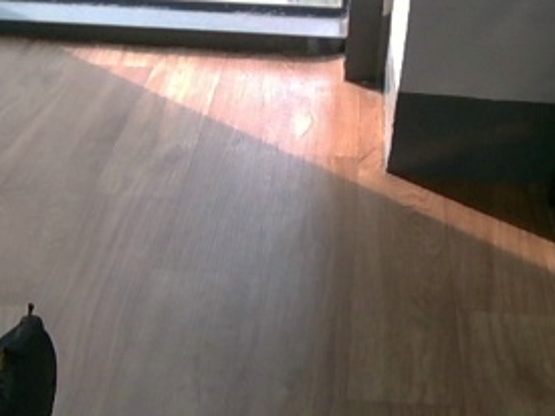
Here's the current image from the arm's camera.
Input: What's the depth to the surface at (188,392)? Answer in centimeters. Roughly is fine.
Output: roughly 74 cm
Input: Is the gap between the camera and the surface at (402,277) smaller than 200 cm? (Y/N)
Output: Y
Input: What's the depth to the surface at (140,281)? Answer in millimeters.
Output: roughly 866 mm
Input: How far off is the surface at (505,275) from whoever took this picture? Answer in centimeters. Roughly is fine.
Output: roughly 87 cm
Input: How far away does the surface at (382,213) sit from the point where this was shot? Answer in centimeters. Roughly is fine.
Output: roughly 97 cm
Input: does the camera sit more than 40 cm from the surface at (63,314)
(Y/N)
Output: Y
